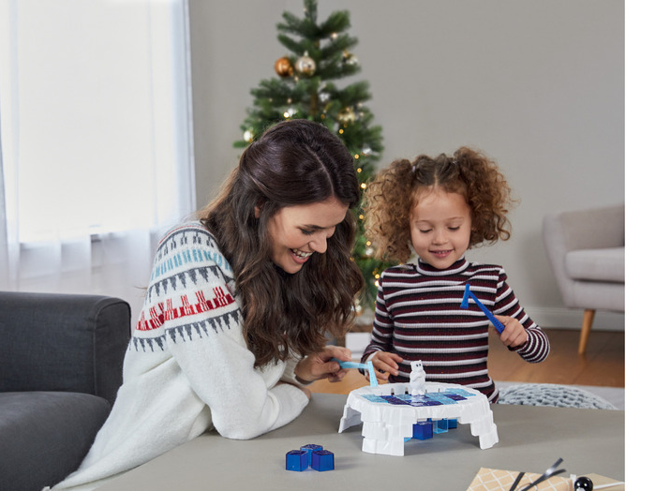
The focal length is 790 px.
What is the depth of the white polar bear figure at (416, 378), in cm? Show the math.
Edges: (417, 360), (417, 396)
Physical size ≈ 4.6 cm
Apparent size = 396 - 360 = 36 px
Depth = focal length × physical size / apparent size = 790 × 4.6 / 36 = 100.9 cm
